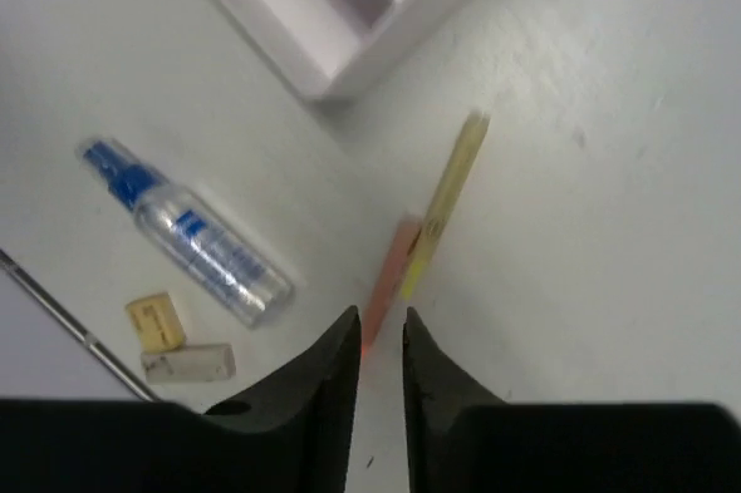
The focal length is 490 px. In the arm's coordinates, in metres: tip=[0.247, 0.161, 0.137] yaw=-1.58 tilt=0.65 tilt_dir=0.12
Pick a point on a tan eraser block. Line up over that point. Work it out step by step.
Tan eraser block: at (160, 333)
Spot straight below the gripper: (412, 240)
Error right in the picture ≈ -0.149 m
Error up in the picture ≈ -0.059 m
Picture right, in the arm's axes = (cos(yaw), sin(yaw)) = (cos(-1.58), sin(-1.58)) = (-0.009, -1.000)
Picture up, in the arm's axes = (-sin(yaw), cos(yaw)) = (1.000, -0.009)
Move = error right × picture right + error up × picture up = -0.149 × (-0.009, -1.000) + (-0.059) × (1.000, -0.009) = (-0.058, 0.150) m
New position = tip + move = (0.247, 0.161) + (-0.058, 0.150) = (0.189, 0.311) m
Distance to move = √((-0.058)² + 0.150²) = 0.161 m
Lined up before the move (within 0.02 m)? 0.161 ≥ 0.02, so no
